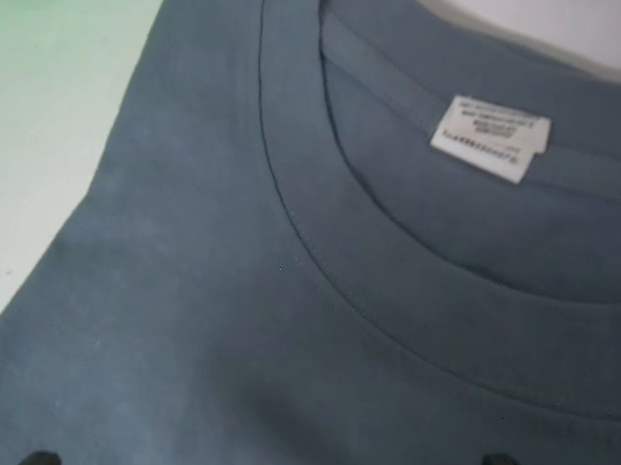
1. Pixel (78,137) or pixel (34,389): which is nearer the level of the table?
pixel (78,137)
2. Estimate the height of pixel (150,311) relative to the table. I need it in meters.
0.016
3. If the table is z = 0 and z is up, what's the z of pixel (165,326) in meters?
0.016
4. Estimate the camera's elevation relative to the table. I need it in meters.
0.151
